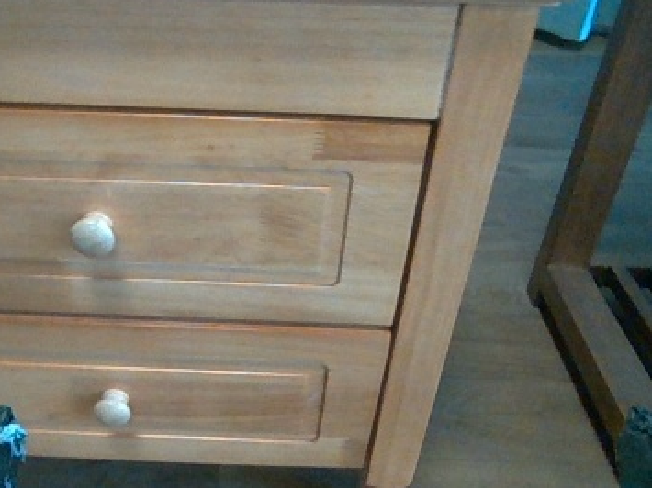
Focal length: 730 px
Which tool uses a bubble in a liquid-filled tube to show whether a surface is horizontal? A spirit level
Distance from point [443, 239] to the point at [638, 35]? roughly 0.399 m
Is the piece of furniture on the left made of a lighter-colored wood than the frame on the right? Yes, it's lighter.
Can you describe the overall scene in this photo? A light wooden cabinet with paneled drawers fills most of the view, standing on a wood-look floor. To the right is part of a darker wooden frame with slats near the bottom. Small dark gripper tips show at the lower left and lower right edges.
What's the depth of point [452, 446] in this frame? roughly 0.724 m
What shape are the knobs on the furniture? The knobs are rounded, like small mushrooms.
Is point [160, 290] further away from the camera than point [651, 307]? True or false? false
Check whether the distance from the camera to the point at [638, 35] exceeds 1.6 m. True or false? false
